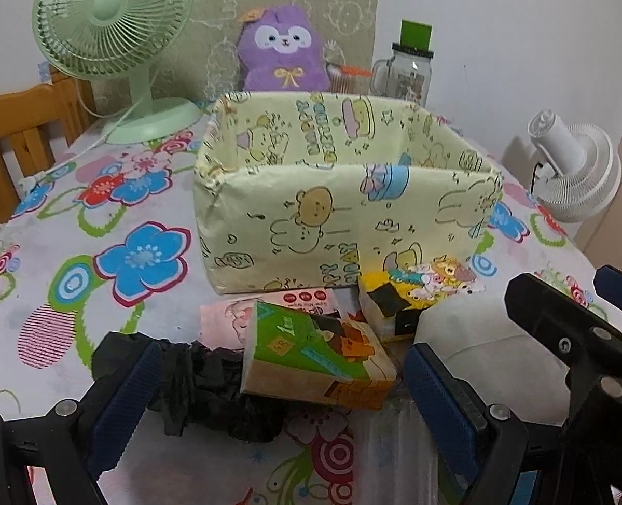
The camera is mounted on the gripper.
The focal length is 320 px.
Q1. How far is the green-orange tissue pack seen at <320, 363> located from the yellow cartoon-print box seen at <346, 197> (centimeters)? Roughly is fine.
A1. 9 centimeters

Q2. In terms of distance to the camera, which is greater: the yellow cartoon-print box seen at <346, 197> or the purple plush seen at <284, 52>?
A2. the purple plush

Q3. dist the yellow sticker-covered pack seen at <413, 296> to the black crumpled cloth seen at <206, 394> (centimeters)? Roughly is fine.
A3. 13 centimeters

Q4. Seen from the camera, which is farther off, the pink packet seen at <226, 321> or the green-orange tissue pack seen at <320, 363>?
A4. the pink packet

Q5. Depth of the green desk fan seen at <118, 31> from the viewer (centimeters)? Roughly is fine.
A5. 26 centimeters

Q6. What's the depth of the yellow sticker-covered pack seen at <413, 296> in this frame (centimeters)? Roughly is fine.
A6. 19 centimeters

